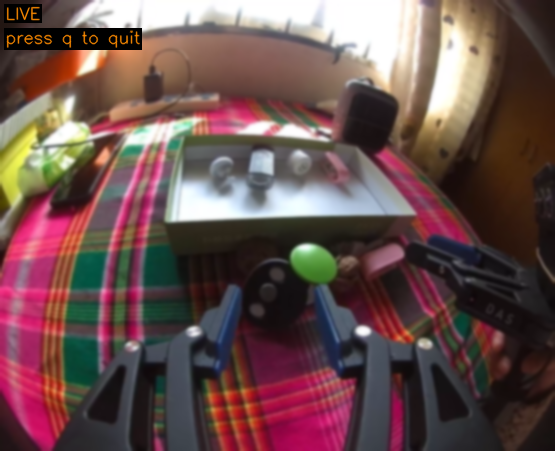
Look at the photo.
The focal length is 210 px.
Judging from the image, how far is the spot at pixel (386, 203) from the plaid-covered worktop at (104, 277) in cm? approx. 30.3cm
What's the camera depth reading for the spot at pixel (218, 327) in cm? approx. 8.0cm
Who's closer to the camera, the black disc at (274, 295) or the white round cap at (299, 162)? the black disc
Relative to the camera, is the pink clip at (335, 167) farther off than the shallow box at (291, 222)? yes
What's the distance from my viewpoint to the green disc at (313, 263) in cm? approx. 13.7cm
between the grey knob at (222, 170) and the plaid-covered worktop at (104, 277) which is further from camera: the grey knob
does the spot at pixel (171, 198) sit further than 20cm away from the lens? no
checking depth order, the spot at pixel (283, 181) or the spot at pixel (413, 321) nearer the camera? the spot at pixel (413, 321)
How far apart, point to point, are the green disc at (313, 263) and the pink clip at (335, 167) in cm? approx. 16.0cm
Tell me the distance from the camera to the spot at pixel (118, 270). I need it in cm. approx. 13.2cm
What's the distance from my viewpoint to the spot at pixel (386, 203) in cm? approx. 24.1cm
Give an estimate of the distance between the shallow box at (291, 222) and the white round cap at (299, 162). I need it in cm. approx. 11.6cm
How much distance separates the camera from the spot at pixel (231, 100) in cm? approx. 45.8cm
